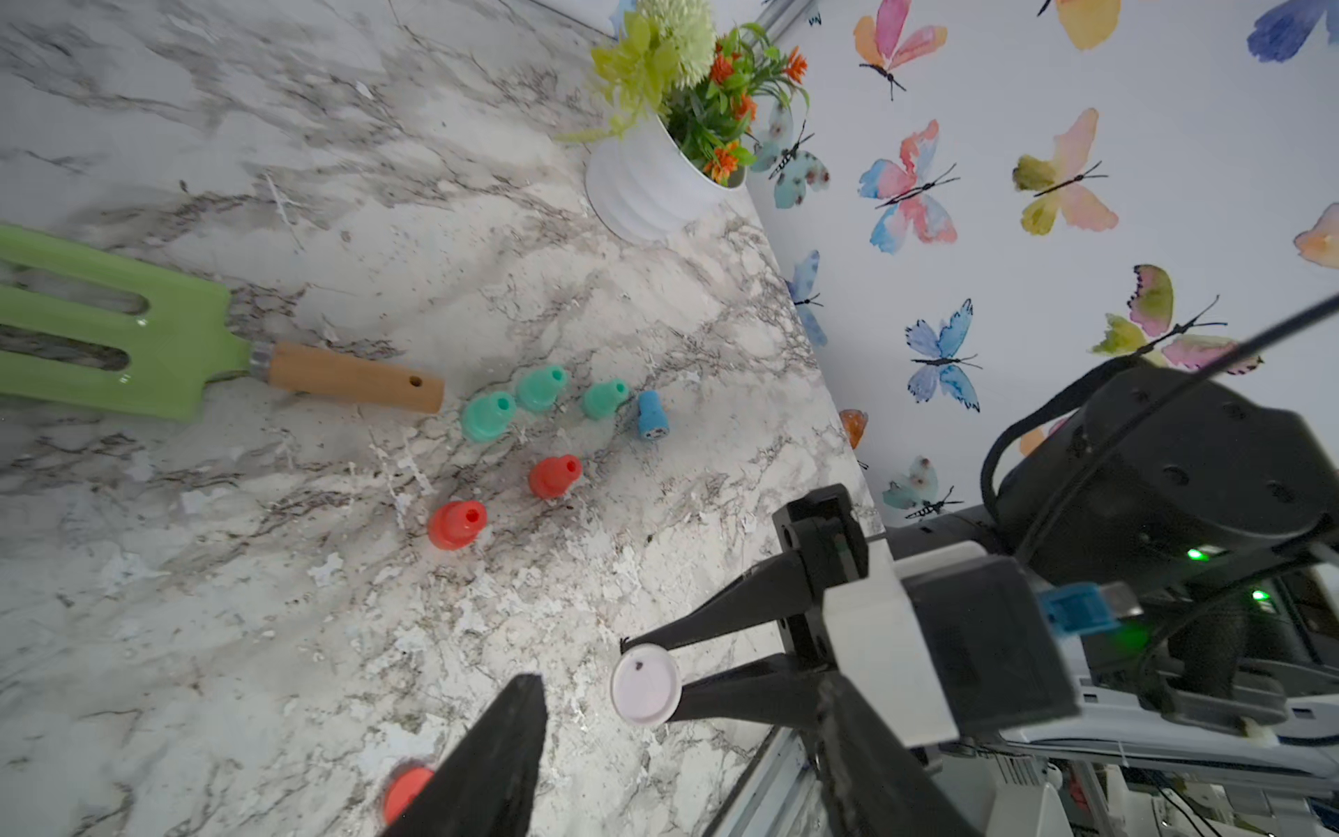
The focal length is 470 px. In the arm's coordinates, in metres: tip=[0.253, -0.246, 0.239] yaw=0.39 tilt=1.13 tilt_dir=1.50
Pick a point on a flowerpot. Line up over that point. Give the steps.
Flowerpot: pixel (648, 190)
Where the gripper would land: (377, 689)
Gap right in the picture ~ 0.098 m
Gap up in the picture ~ 0.362 m
Picture right, in the arm's axes = (cos(yaw), sin(yaw)) = (cos(0.39), sin(0.39)) = (0.925, 0.380)
Picture up, in the arm's axes = (-sin(yaw), cos(yaw)) = (-0.380, 0.925)
Move = gap right * picture right + gap up * picture up = 0.098 * (0.925, 0.380) + 0.362 * (-0.380, 0.925) = (-0.047, 0.372) m
Goal = tip + move = (0.253, -0.246) + (-0.047, 0.372) = (0.206, 0.126) m
Distance to move = sqrt((-0.047)**2 + 0.372**2) = 0.375 m
Already lined up (within 0.02 m)? 0.375 >= 0.02, so no
